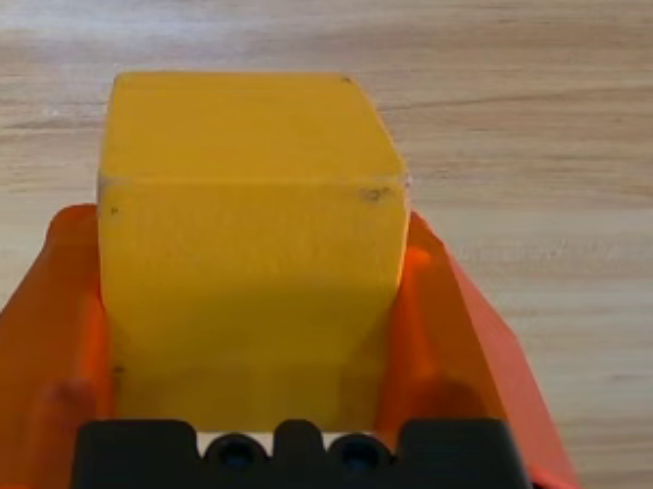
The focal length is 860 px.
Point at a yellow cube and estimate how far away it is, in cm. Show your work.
Pixel: (252, 188)
Endpoints: (101, 251), (402, 251)
Apparent size = 402 - 101 = 301 px
Actual size ≈ 4.0 cm
Depth = focal length · actual size / apparent size = 860 · 4.0 / 301 = 11.4 cm
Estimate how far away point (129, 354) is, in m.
0.121
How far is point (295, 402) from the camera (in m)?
0.124
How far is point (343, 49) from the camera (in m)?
0.241
